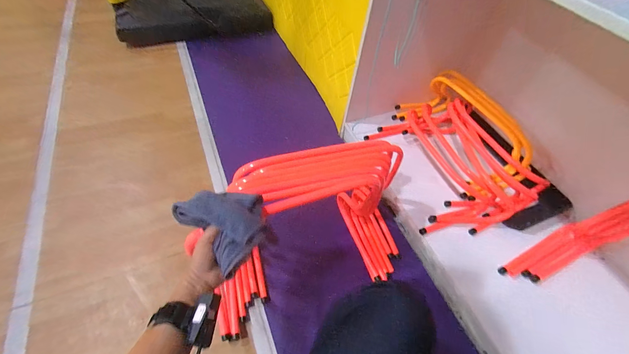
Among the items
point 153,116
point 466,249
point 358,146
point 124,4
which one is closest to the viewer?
point 358,146

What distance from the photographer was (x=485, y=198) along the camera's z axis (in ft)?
3.139

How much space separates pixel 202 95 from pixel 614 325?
1719mm

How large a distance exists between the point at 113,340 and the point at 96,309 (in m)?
0.124

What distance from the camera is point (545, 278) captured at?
0.844m

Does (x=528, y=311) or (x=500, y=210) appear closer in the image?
(x=528, y=311)

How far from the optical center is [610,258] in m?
0.940

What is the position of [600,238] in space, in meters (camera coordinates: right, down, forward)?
(0.882, 0.188, 0.856)

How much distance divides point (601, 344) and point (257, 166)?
105.1 centimetres

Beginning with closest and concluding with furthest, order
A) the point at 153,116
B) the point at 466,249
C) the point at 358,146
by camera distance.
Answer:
1. the point at 358,146
2. the point at 466,249
3. the point at 153,116

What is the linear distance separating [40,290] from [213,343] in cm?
56.2

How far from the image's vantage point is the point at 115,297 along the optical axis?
826 mm

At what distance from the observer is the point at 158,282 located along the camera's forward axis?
845 millimetres

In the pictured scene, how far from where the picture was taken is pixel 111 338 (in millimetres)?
753

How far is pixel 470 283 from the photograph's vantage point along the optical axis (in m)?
0.871

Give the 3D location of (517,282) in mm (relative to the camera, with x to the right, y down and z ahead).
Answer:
(618, 323, 845)

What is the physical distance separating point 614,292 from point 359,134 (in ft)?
3.038

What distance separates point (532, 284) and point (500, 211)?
0.235 m

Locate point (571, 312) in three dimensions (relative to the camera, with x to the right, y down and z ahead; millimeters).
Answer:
(738, 389, 797)

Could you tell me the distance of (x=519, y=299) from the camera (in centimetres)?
82.5

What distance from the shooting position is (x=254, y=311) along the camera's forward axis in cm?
82.4

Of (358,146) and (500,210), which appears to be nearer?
(358,146)
